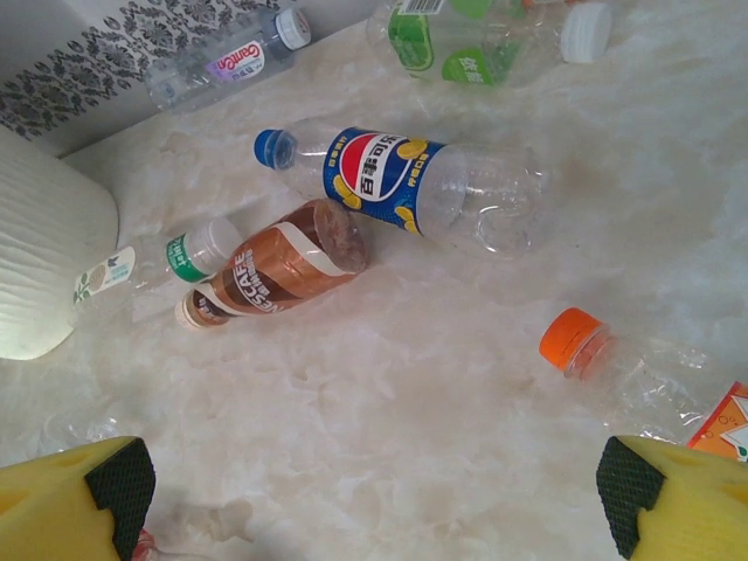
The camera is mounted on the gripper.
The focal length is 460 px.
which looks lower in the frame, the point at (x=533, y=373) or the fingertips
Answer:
The fingertips
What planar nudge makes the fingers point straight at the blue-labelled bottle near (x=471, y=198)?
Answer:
Right by 2.1 inches; up by 0.2 inches
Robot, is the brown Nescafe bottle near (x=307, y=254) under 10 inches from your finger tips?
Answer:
Yes
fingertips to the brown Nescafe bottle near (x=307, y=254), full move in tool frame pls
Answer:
Left by 1.6 inches; down by 1.3 inches; forward by 7.6 inches
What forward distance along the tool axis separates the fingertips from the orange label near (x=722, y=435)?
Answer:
~2.1 inches
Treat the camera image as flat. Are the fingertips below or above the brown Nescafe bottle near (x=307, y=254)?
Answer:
Below
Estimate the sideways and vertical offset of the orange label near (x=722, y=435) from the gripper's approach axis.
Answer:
Right by 4.9 inches; down by 1.8 inches
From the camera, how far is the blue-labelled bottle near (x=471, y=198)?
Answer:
~10.1 inches
